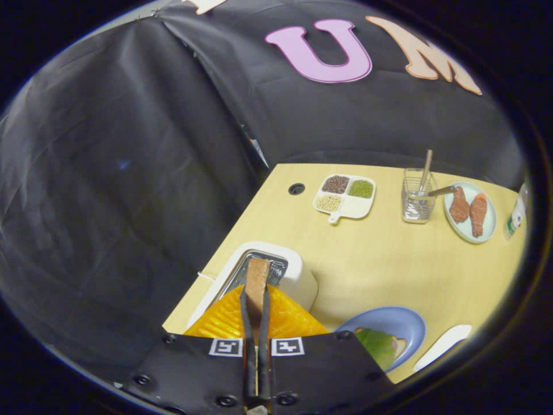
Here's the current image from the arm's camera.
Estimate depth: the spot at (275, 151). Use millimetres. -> Approximately 765 mm
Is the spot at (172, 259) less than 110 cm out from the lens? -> Yes
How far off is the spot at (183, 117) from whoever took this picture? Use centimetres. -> Approximately 51.4 cm
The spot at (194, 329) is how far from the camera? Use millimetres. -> Approximately 72 mm
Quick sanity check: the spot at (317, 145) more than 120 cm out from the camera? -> No
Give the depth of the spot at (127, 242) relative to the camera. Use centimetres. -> Approximately 42.4 cm
